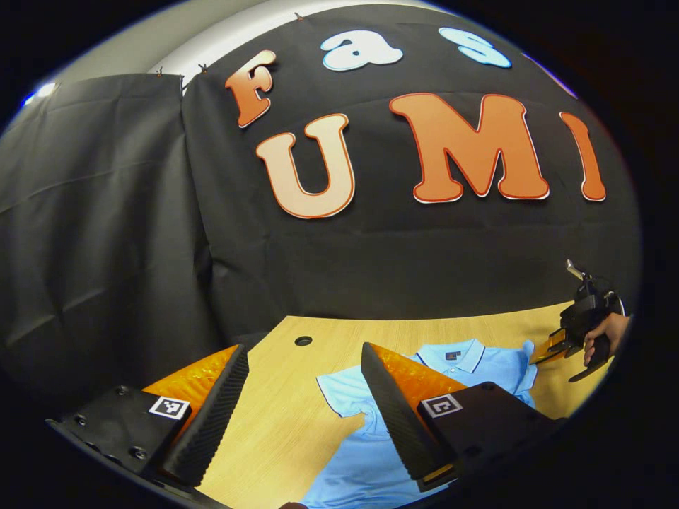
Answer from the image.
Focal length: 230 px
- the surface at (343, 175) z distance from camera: 588 mm
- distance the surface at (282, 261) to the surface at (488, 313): 725 mm
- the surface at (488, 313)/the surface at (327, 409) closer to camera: the surface at (327, 409)
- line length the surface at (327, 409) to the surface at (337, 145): 733 mm
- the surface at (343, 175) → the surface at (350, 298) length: 428 mm
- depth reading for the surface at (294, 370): 508 mm
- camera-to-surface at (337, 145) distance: 561 mm
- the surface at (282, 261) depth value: 764 mm
